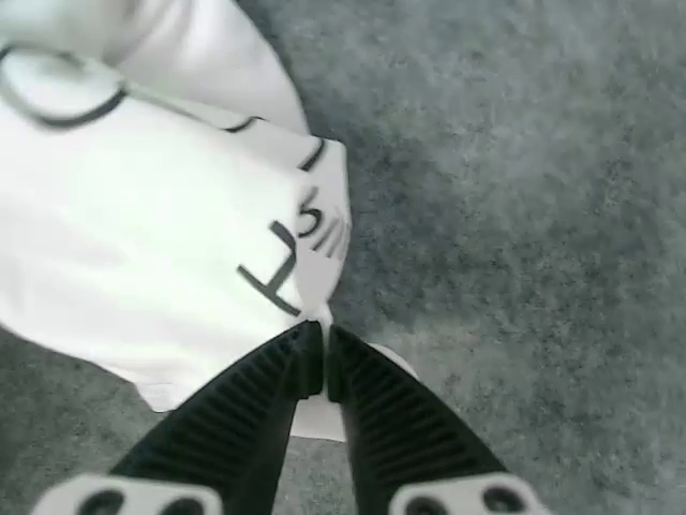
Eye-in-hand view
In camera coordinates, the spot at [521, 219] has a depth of 0.211 m.
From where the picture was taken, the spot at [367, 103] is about 0.193 m away.
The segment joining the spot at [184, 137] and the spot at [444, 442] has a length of 0.104 m.
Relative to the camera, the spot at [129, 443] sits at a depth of 0.226 m.
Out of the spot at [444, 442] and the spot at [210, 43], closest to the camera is the spot at [444, 442].
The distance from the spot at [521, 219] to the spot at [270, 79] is 0.119 m.
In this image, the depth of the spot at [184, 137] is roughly 0.136 m.
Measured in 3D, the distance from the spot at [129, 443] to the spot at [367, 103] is 0.187 m.
